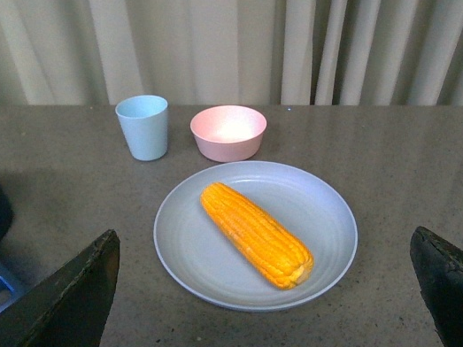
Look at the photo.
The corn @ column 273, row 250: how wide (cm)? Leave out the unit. 4.8
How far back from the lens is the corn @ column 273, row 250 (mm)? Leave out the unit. 337
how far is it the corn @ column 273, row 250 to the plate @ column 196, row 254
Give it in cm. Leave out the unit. 9.2
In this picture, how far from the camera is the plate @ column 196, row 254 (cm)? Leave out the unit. 38.3
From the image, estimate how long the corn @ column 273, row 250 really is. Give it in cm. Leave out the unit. 15.0
